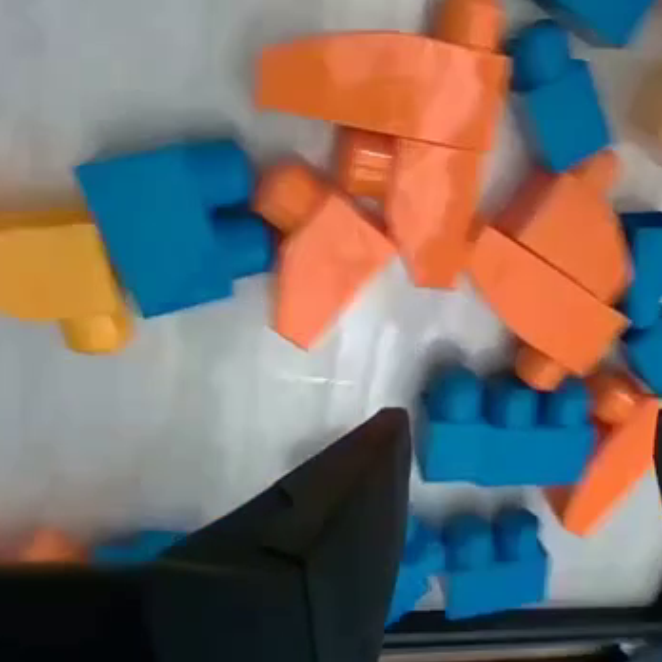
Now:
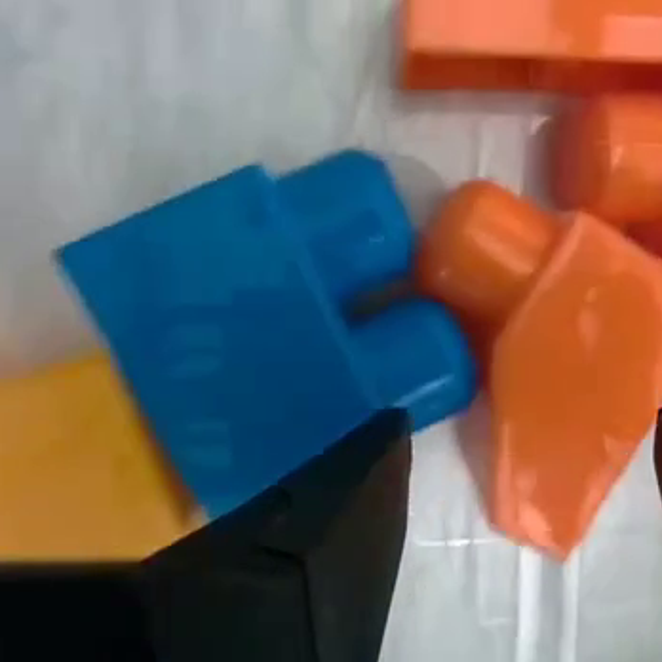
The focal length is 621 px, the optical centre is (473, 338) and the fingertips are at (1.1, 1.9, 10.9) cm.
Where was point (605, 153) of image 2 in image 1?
[351, 164]
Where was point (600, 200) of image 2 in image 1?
[347, 186]
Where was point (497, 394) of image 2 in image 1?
[282, 269]
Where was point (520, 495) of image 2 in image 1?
[285, 316]
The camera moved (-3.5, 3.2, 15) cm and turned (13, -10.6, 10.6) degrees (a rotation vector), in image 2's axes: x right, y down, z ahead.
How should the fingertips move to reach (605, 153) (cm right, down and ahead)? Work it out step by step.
Match in image 1: (351, 164)
Lens distortion: small
Without the rotation = (351, 164) rotated by (-13, 10.6, -10.6) degrees = (454, 324)
Parallax in y = 324 - 153 = 171 px
Pixels from centre = 324 - 338 = -14 px
Depth = (focal length * move down - pixels from centre * move ahead) / parallax = (621 * 3.2 - (-14) * 15) / 171 = (1987.2 - (-210)) / 171 = 2197.2 / 171 = 12.8 cm
Right of the camera = (x - centre x) * depth / focal length = (605 - 473) * 12.8 / 621 = 2.7 cm
Down from the camera = (y - centre y) * depth / focal length = (153 - 338) * 12.8 / 621 = -3.8 cm
From the fingertips = (right, down, depth) - fingertips = (2.7, -3.8, 12.8) - (1.1, 1.9, 10.9) = (1.6, -5.7, 1.9) cm
Between the fingers? no
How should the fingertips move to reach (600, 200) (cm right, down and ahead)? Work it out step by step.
Match in image 1: (347, 186)
Lens distortion: small
Without the rotation = (347, 186) rotated by (-13, 10.6, -10.6) degrees = (453, 345)
Parallax in x = 453 - 600 = -147 px
Pixels from centre = 453 - 473 = -20 px
Depth = (focal length * move right - pixels from centre * move ahead) / parallax = (621 * (-3.5) - (-20) * 15) / (-147) = (-2173.5 - (-300)) / (-147) = -1873.5 / (-147) = 12.7 cm
Right of the camera = (x - centre x) * depth / focal length = (600 - 473) * 12.7 / 621 = 2.6 cm
Down from the camera = (y - centre y) * depth / focal length = (200 - 338) * 12.7 / 621 = -2.8 cm
From the fingertips = (right, down, depth) - fingertips = (2.6, -2.8, 12.7) - (1.1, 1.9, 10.9) = (1.5, -4.7, 1.8) cm
Between the fingers? no
